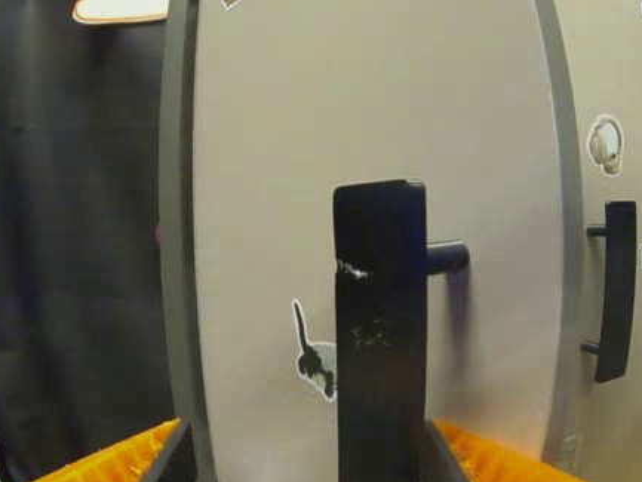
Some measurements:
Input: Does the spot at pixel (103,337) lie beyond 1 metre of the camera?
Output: Nope.
